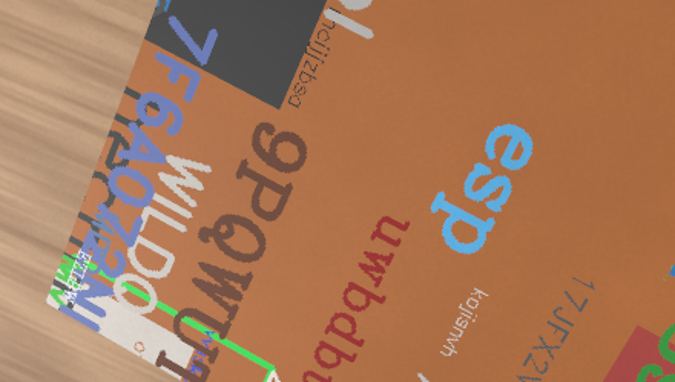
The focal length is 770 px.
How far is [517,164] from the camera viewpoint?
0.481 feet

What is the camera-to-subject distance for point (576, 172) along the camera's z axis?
14.4 cm

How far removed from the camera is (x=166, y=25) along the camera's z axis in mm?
162

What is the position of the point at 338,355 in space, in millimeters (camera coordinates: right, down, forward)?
(1, 35, 168)

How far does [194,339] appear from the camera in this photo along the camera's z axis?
17.8 cm

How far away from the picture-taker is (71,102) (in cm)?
19.7

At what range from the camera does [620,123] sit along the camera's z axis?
13.9 centimetres

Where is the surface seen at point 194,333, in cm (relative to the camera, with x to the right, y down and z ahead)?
(-3.1, 3.2, 17.7)

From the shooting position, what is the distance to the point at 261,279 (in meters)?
0.17

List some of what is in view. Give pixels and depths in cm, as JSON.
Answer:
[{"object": "book", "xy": [539, 214], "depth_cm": 14.8}]

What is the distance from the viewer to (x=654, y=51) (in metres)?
0.13
